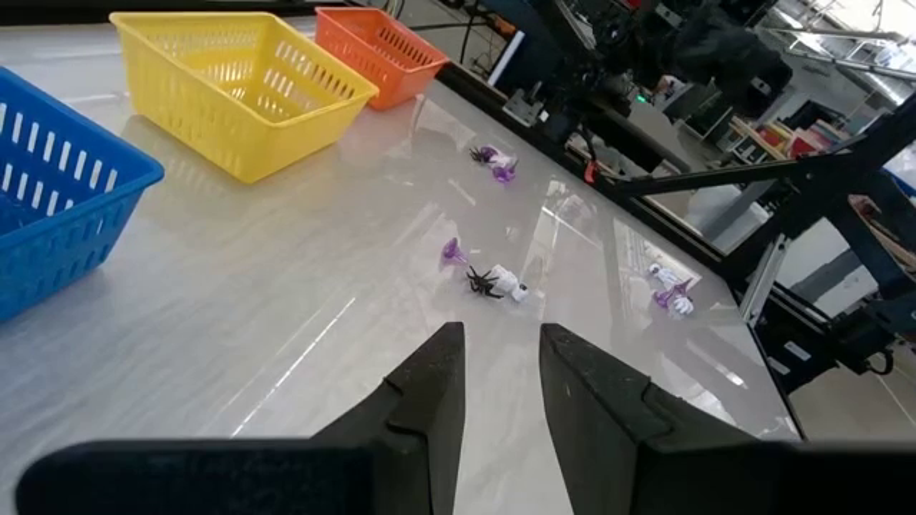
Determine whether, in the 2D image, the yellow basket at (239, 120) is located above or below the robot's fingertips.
The yellow basket at (239, 120) appears above the robot's fingertips in the 2D image.

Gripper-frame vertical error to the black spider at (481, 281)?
In the gripper's frame, the vertical correction needed to align with the black spider at (481, 281) is 0.082 m down.

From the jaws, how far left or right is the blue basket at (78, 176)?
Maybe 0.178 m to the left.

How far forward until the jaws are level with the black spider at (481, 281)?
Around 0.239 m to go.

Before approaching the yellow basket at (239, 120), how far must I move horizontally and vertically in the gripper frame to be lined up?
Move 0.140 m to the left and 0.041 m up.

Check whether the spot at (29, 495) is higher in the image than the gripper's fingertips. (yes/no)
No.

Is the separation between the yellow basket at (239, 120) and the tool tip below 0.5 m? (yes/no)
yes

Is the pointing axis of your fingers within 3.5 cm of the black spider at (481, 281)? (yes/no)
no

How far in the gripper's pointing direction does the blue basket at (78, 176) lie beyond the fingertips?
Something like 0.104 m.

